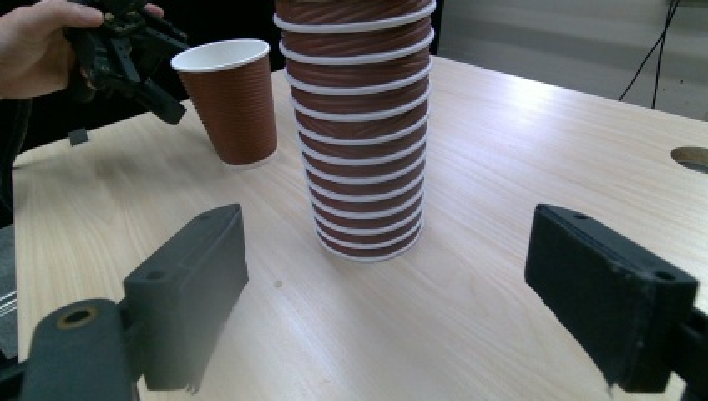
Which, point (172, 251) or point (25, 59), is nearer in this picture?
point (172, 251)

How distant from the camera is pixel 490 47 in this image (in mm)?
1557

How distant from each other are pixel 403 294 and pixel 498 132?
0.243m

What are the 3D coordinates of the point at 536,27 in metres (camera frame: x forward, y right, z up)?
(1.393, 0.709, 0.667)

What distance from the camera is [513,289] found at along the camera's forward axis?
0.235m

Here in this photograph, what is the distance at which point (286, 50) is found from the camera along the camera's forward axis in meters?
0.193

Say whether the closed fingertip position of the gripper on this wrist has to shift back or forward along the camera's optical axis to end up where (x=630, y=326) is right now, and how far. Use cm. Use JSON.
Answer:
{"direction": "back", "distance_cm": 4.5}

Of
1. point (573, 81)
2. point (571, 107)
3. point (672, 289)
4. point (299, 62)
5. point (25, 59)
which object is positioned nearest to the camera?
point (672, 289)

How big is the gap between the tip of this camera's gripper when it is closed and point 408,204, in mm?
134

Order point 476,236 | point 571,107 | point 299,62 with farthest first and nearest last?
point 571,107
point 476,236
point 299,62

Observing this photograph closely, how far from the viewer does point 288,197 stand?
0.333m

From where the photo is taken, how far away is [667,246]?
256mm

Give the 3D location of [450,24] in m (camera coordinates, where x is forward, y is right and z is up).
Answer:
(1.648, 0.441, 0.802)

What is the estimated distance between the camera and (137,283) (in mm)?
63

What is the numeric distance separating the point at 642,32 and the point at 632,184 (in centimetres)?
123.5

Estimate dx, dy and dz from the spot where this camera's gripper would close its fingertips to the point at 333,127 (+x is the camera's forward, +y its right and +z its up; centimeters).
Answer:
(9.1, -2.0, 4.7)

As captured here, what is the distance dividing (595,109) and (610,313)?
441mm

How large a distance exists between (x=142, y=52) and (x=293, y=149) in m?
0.177

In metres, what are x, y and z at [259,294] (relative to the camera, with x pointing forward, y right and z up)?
(0.248, -0.064, -0.065)

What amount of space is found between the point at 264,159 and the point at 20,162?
30.7cm

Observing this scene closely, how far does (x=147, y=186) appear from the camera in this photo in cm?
36.6

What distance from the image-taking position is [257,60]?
0.335 metres

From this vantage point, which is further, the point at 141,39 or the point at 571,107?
the point at 571,107

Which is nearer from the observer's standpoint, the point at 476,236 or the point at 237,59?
the point at 476,236

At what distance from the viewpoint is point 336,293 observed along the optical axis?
244 millimetres

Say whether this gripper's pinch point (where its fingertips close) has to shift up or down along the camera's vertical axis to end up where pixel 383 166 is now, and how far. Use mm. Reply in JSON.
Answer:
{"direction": "up", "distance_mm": 27}

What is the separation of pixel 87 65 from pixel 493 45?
1.586 m
